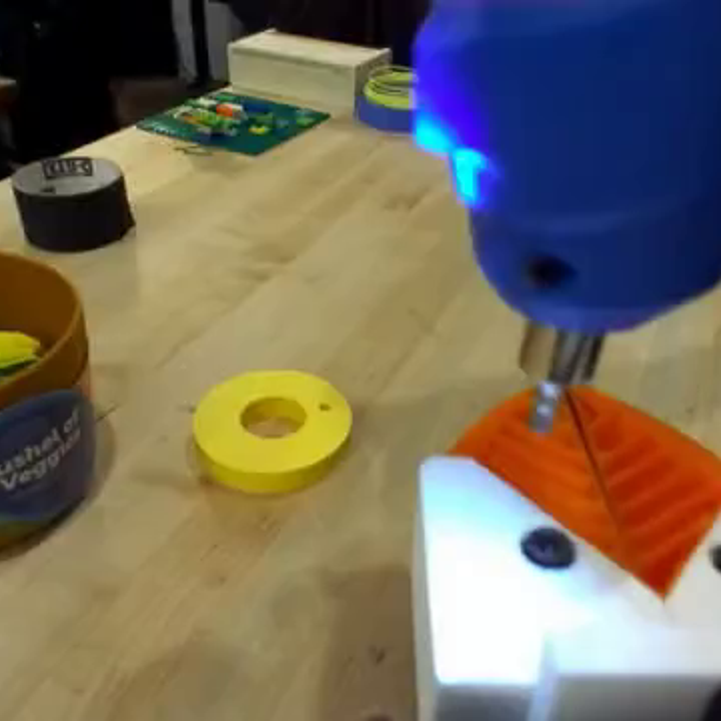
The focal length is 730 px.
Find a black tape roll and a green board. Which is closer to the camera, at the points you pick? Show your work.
Black tape roll: pixel (69, 189), depth ≈ 58.3 cm
Green board: pixel (275, 119), depth ≈ 85.3 cm
Compare the depths: 58.3 < 85.3
Answer: black tape roll
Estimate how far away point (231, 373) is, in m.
0.468
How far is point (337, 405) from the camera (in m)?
0.423
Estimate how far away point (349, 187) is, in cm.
72.1
